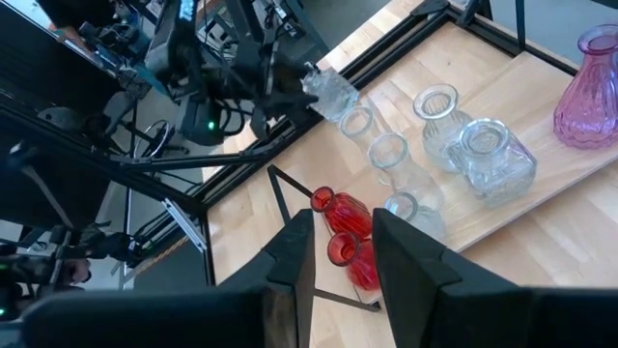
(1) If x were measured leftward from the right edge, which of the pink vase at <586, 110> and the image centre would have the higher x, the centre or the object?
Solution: The centre.
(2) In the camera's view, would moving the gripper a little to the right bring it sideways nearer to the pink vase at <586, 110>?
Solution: Yes.
